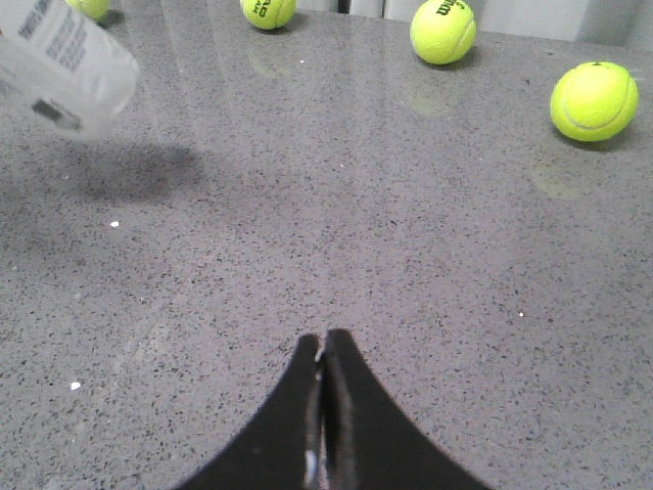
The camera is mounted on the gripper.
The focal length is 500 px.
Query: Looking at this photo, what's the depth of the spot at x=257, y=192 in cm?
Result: 40.7
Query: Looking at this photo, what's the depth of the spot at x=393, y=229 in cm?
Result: 37.6
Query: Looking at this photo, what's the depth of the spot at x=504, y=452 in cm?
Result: 26.5
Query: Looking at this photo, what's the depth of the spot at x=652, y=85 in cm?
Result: 51.5
